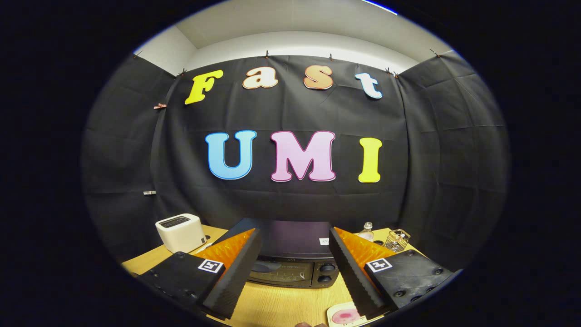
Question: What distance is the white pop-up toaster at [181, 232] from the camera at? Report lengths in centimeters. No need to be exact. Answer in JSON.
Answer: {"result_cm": 39}

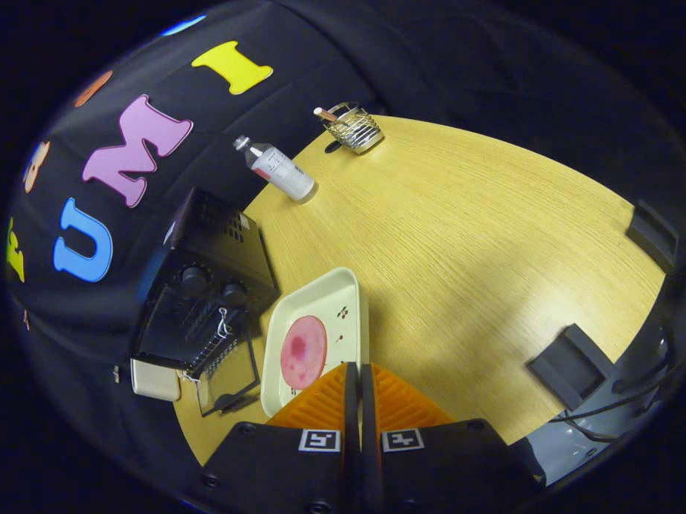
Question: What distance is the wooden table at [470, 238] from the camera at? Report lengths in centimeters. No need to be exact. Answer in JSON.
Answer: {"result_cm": 23}

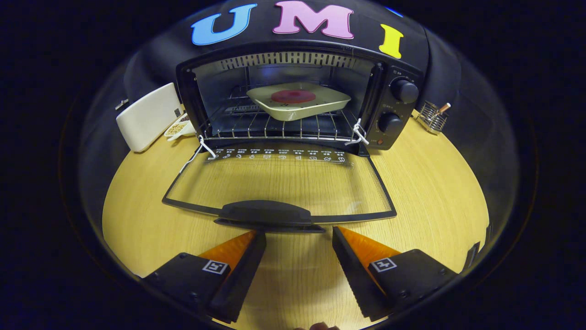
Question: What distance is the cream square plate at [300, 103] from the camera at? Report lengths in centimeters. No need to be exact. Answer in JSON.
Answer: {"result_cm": 19}

